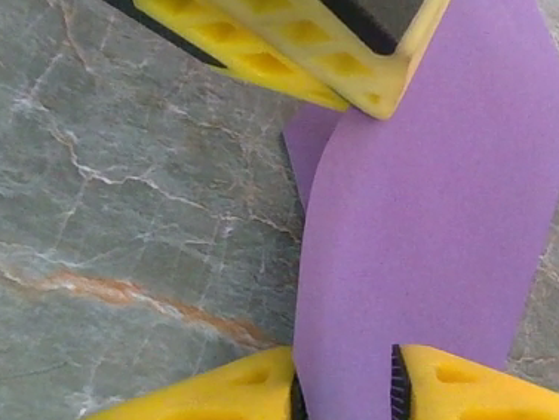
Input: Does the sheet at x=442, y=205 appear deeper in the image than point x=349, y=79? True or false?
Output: True
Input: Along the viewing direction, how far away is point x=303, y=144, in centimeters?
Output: About 18.3cm
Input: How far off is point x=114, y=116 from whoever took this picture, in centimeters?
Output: About 16.8cm
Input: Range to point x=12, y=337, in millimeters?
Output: About 138mm
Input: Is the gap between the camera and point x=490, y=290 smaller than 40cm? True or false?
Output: True
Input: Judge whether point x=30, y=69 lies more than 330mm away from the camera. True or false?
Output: False
